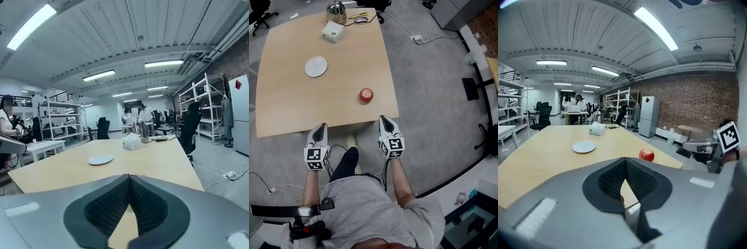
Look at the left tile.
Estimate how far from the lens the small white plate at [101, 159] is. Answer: Maybe 59.2 cm.
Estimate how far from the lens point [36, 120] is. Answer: Maybe 312.6 cm.
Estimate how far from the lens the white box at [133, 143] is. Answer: Maybe 70.3 cm.
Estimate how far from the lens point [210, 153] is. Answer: Maybe 179.8 cm.
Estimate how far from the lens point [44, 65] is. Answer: Maybe 242.4 cm.
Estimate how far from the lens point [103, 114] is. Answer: Maybe 572.2 cm.
